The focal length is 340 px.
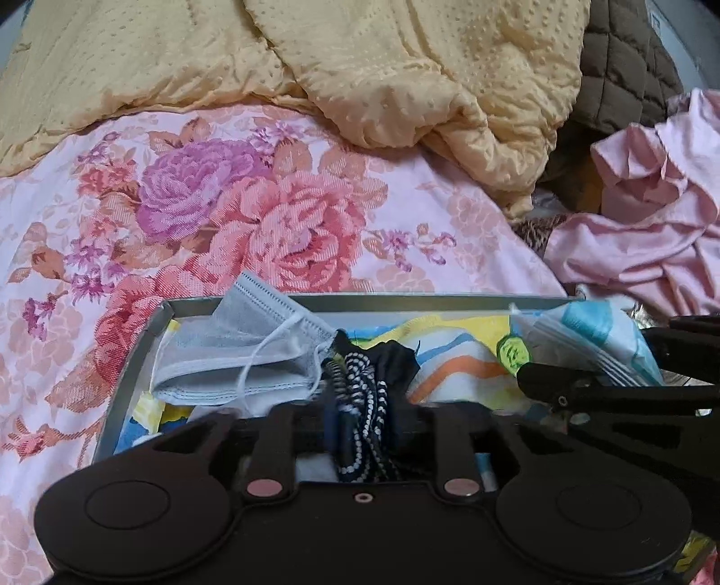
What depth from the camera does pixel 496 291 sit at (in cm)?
31.3

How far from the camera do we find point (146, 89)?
27.1 centimetres

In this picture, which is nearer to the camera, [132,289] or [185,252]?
[132,289]

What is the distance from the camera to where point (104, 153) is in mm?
247

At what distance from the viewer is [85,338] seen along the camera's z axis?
0.590 feet

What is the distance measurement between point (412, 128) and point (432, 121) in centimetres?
2.4

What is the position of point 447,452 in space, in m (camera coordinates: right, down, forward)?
(0.019, 0.033, 0.072)

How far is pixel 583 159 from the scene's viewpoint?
16.47 inches

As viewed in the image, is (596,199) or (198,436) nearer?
(198,436)

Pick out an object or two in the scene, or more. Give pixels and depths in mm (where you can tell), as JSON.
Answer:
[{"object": "yellow quilt", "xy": [360, 68], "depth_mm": 322}, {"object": "grey face mask", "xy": [234, 351]}, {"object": "brown padded jacket", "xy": [630, 68]}, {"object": "crumpled pink garment", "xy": [653, 216]}, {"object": "pink flowered sheet", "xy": [225, 212], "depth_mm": 282}, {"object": "grey-rimmed tray", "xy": [135, 360], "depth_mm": 174}]

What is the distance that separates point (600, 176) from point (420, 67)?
31.9 cm

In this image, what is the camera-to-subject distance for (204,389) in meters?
0.136

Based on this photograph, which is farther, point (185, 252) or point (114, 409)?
point (185, 252)

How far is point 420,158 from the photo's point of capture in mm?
373

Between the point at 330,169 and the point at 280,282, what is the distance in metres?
0.145

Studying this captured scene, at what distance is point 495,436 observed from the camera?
80mm

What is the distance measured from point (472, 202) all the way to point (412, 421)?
32.6 cm

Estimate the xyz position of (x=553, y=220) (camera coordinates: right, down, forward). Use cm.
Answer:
(27.1, -13.0, 41.5)
